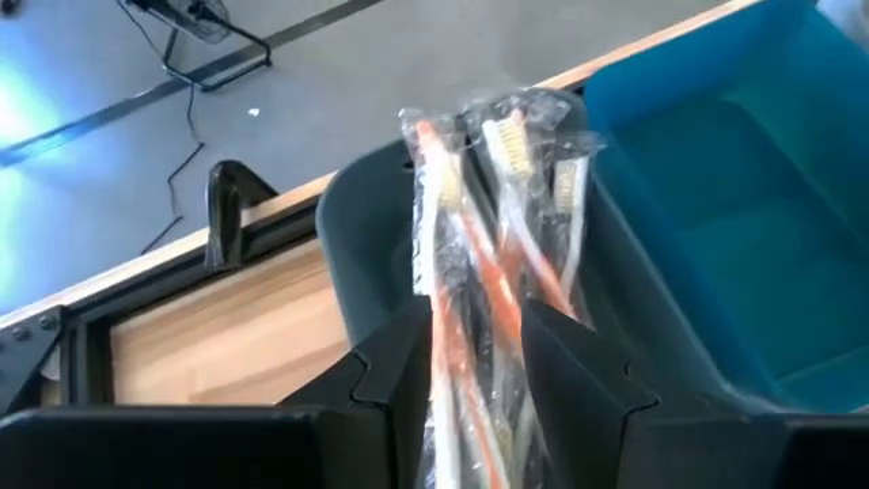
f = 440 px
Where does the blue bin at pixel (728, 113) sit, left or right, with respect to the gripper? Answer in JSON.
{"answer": "right"}

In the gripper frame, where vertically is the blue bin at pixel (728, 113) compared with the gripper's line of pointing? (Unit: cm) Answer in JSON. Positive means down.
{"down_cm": -4.1}

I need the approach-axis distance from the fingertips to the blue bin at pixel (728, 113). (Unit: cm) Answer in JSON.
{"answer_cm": 19.7}

